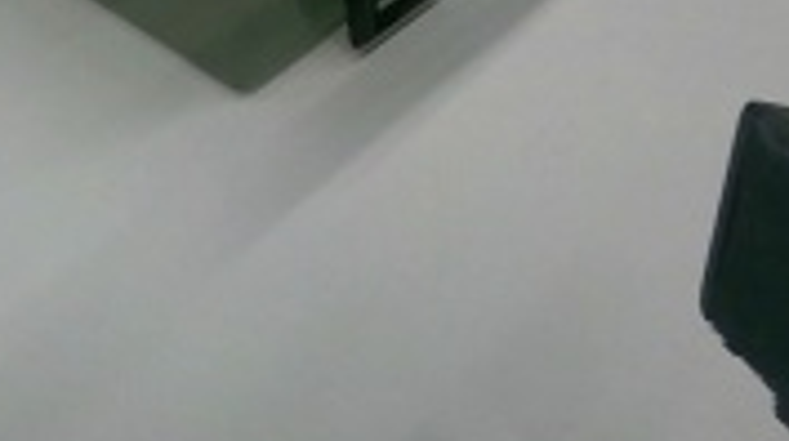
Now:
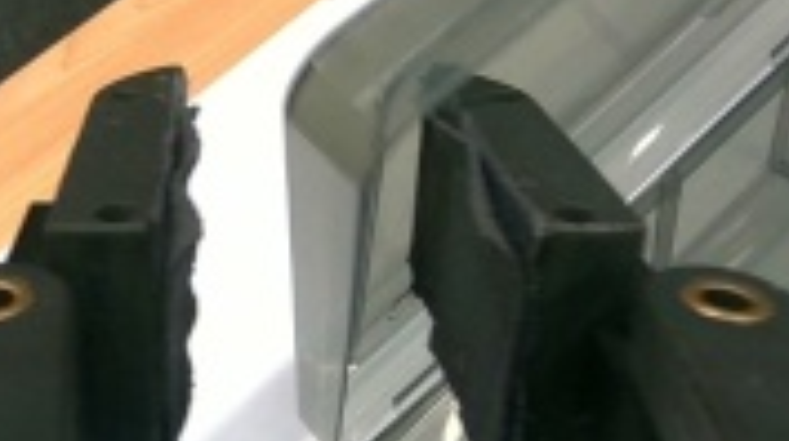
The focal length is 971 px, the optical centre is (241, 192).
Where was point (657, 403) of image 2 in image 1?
on the gripper
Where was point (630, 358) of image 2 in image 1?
on the gripper
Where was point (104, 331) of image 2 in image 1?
on the gripper
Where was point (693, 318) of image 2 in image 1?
on the gripper
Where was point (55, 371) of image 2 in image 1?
on the gripper
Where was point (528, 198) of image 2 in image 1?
on the gripper
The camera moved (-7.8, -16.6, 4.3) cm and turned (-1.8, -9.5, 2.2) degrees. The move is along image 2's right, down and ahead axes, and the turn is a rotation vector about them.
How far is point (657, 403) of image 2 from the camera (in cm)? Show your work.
In image 1: it moves with the camera, so can't triangulate
Depth ≈ 7.0 cm
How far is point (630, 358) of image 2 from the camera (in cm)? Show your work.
In image 1: it moves with the camera, so can't triangulate
Depth ≈ 7.5 cm
